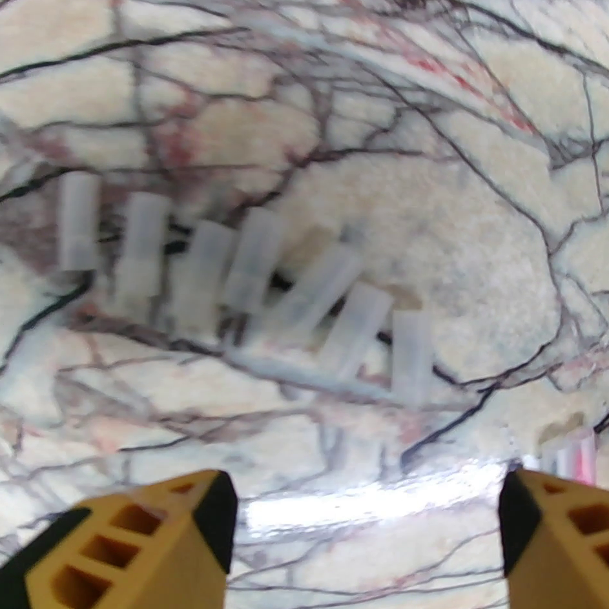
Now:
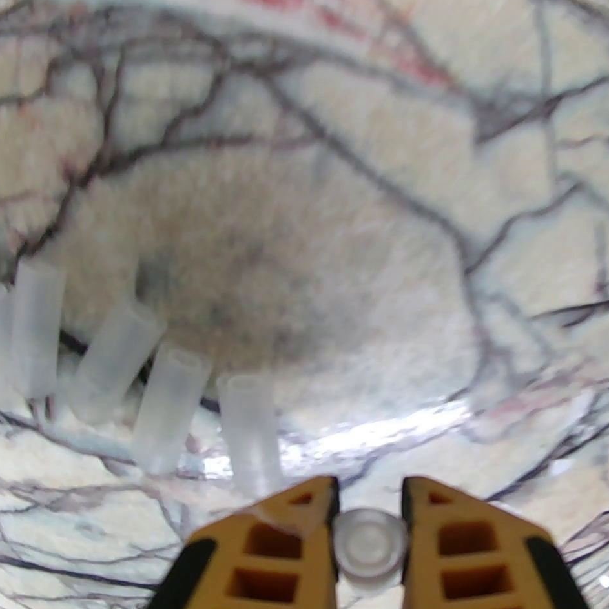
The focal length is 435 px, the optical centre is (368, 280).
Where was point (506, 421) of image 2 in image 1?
[578, 375]
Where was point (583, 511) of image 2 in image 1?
out of view
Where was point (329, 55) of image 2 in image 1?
[464, 106]
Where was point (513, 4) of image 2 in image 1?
[568, 78]
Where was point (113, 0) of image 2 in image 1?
[319, 45]
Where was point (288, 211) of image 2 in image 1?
[443, 202]
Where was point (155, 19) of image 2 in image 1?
[352, 65]
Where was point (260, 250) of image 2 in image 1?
[425, 225]
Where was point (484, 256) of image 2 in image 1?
[560, 245]
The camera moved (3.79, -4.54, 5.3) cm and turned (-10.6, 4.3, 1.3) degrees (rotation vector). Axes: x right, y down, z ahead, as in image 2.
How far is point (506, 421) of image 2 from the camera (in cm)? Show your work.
Match in image 1: (578, 375)
Lens distortion: too large to triangulate
Depth ≈ 15.1 cm
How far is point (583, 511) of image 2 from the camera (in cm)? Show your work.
Match in image 1: out of view, so can't triangulate
Depth ≈ 18.8 cm
